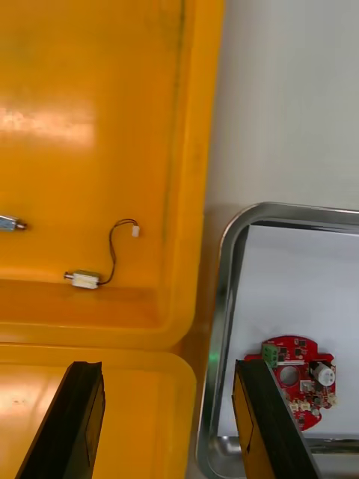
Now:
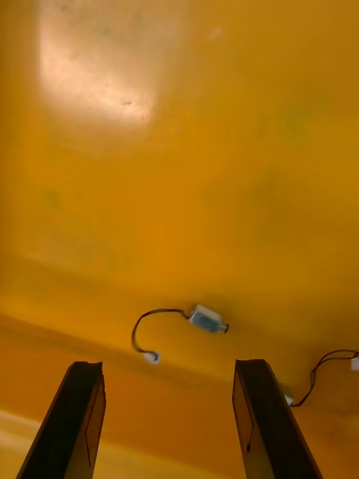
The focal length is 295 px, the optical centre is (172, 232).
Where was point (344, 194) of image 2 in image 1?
[73, 98]
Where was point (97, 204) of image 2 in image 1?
out of view
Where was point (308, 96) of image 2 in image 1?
[22, 34]
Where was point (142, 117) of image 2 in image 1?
out of view
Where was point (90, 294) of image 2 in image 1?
out of view
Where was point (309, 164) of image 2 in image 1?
[40, 81]
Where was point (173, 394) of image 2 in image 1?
out of view
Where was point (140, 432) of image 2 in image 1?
out of view
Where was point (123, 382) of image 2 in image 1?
out of view
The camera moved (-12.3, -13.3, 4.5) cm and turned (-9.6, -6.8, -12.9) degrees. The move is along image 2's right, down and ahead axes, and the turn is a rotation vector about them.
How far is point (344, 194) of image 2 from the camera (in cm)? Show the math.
Match in image 1: (73, 98)
Lens distortion: small
Without the rotation = (73, 98) rotated by (9.6, 6.8, 12.9) degrees = (143, 21)
Disparity in x = 143 - 344 = -201 px
Pixels from centre = 143 - 172 = -29 px
Depth = (focal length * move right - pixels from centre * move ahead) / disparity = (295 * (-12.3) - (-29) * 4.5) / (-201) = (-3628.5 - (-130.5)) / (-201) = -3498 / (-201) = 17.4 cm
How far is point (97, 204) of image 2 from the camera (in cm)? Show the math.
Match in image 1: out of view, so can't triangulate
Depth ≈ 18.9 cm
